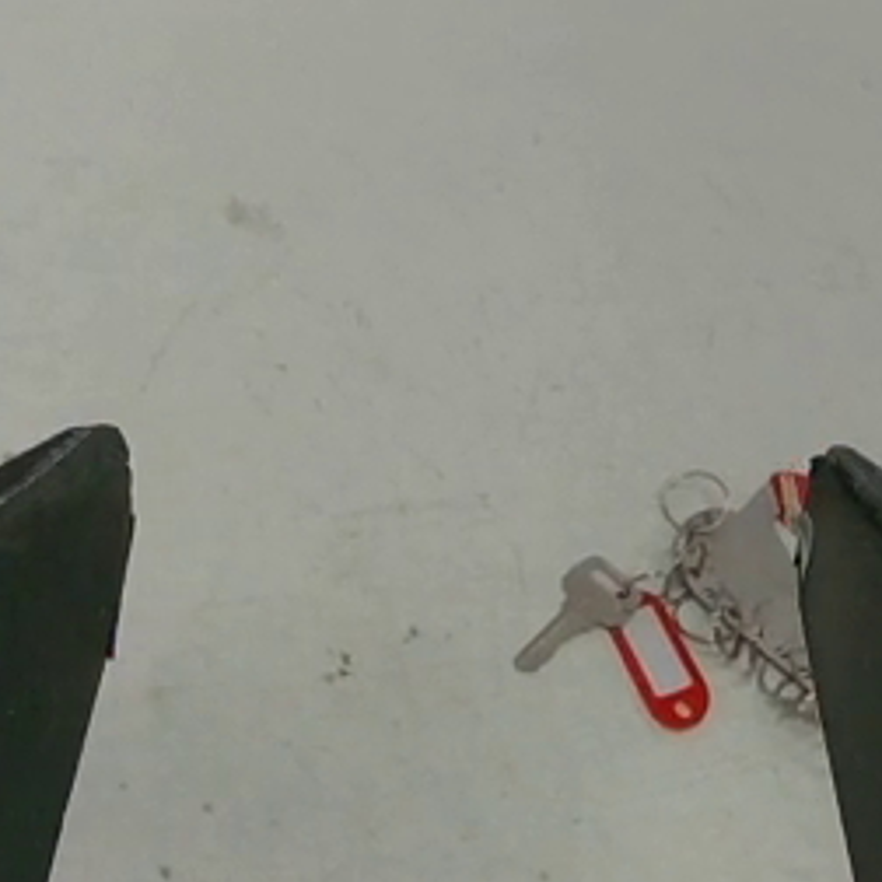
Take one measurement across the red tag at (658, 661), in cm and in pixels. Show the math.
Physical span ≈ 3.9 cm
Endpoints: (635, 613), (691, 726)
Apparent span = √((691 - 635)² + (726 - 613)²) = 126 px
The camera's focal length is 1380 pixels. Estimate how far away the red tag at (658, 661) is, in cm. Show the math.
Depth = focal length × physical span / apparent span = 1380 × 3.9 / 126 = 42.7 cm
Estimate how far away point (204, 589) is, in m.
0.405
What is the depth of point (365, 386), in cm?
47.3
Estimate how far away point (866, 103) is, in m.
0.699
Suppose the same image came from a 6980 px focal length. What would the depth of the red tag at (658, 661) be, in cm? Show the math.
Depth = focal length × physical span / apparent span = 6980 × 3.9 / 126 = 216.0 cm
